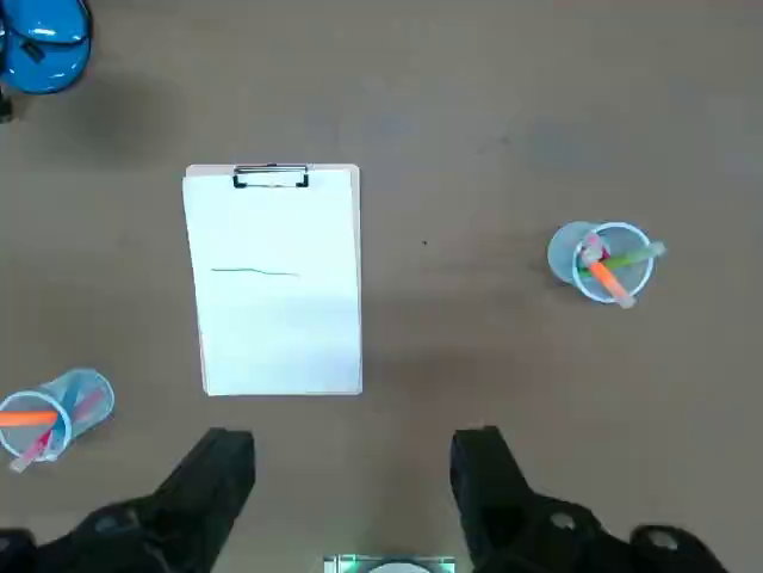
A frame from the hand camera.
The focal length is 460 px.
The side of the image the cup must move toward to reach the paper at pixel (274, 262) is the right.
The answer for where the cup is vertically in the image relative to the paper at pixel (274, 262) is down.
